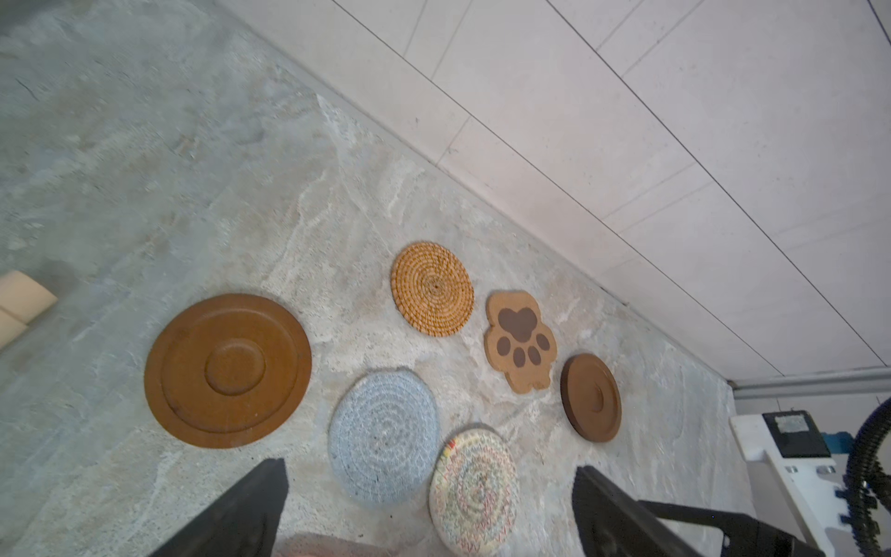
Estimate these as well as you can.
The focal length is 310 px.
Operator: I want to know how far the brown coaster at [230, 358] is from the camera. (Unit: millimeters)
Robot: 247
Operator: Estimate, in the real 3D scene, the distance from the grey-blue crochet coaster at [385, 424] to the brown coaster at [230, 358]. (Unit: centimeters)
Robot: 13.9
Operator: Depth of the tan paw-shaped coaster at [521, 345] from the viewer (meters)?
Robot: 0.396
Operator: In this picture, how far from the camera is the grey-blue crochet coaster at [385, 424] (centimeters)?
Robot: 28.6
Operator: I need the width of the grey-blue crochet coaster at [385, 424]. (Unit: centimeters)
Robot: 10.4
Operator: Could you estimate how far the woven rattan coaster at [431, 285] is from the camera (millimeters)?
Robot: 359
